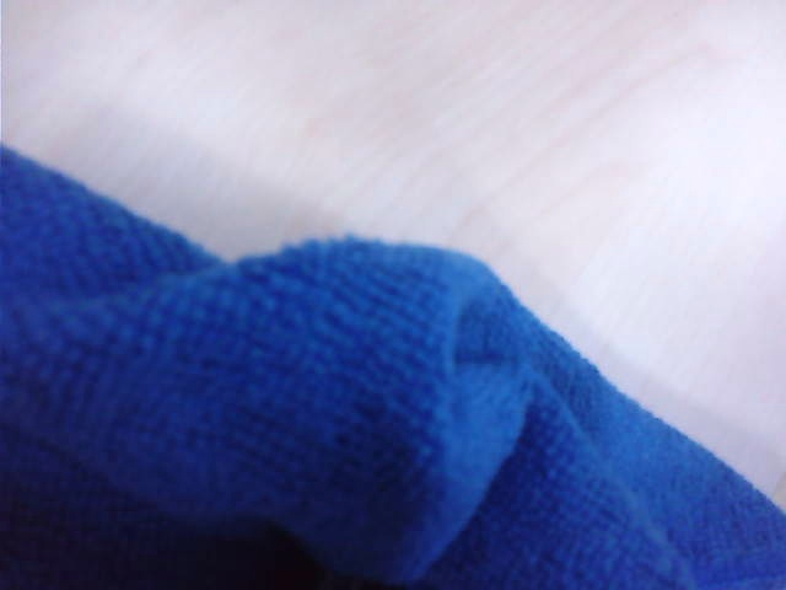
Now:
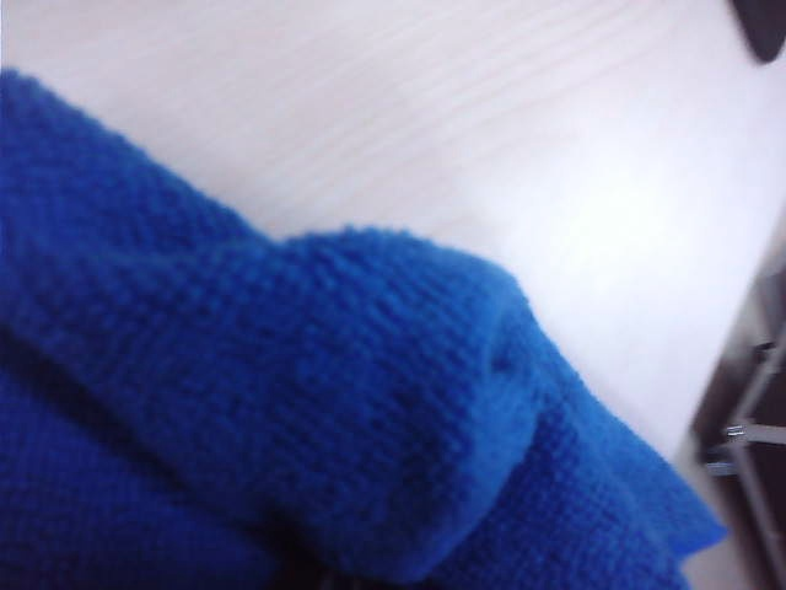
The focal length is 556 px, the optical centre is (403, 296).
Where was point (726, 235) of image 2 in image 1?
out of view
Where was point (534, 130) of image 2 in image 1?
out of view
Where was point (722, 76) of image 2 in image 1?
out of view
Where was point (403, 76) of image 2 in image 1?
out of view
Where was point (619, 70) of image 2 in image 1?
out of view
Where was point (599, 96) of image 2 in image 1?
out of view
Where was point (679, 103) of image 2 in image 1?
out of view
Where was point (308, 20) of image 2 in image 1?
out of view
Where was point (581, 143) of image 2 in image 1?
out of view
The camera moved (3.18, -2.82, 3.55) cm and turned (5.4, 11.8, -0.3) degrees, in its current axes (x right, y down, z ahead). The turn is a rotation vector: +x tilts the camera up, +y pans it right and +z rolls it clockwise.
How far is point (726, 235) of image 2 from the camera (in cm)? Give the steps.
Match in image 1: out of view, so can't triangulate
Estimated depth ~ 19.8 cm
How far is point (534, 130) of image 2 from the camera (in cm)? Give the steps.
Match in image 1: out of view, so can't triangulate
Estimated depth ~ 14.0 cm
